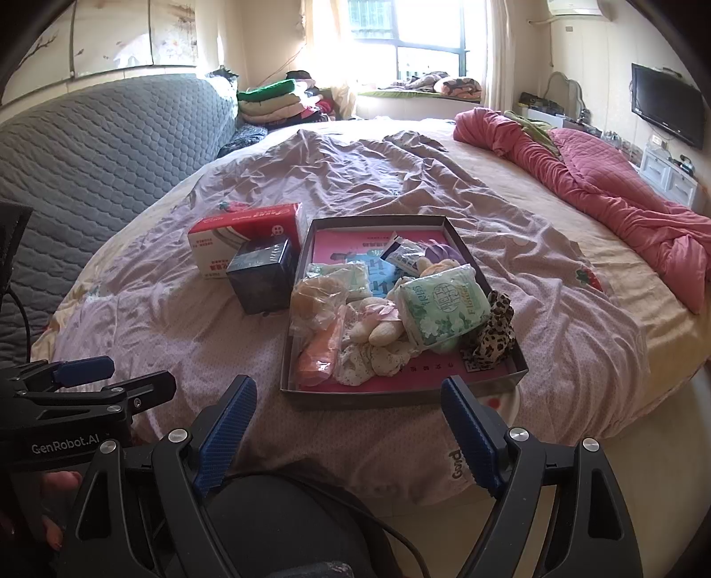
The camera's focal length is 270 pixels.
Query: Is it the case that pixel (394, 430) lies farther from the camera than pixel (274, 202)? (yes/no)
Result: No.
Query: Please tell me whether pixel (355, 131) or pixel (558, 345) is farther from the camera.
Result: Pixel (355, 131).
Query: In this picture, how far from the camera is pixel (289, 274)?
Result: About 12.8 inches.
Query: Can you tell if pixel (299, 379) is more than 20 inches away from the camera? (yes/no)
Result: No.
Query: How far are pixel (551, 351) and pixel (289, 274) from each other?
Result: About 12.8 inches.
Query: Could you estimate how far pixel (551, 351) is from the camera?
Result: About 9.8 inches.
